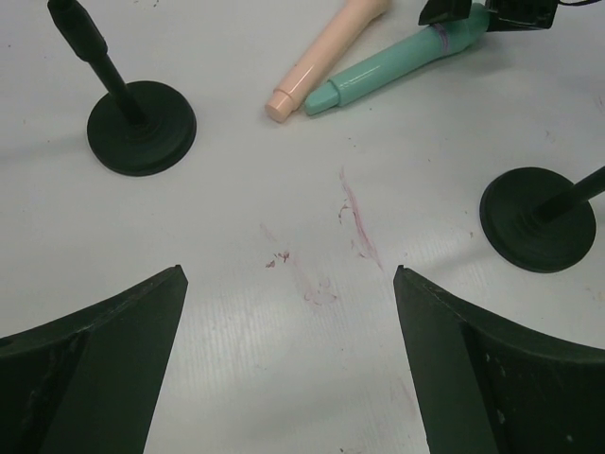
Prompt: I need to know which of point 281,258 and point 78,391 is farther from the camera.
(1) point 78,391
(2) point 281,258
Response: 2

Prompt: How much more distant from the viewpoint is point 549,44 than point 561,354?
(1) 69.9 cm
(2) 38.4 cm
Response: 2

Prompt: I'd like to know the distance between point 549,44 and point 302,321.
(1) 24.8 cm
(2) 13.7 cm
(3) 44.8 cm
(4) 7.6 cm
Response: 3

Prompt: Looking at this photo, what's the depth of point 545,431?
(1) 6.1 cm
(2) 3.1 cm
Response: 1

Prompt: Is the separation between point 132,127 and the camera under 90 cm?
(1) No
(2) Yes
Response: 2

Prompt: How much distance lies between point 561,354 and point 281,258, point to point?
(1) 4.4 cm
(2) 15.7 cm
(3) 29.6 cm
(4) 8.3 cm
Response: 3

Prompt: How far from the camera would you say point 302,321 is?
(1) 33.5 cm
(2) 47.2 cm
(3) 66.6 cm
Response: 1

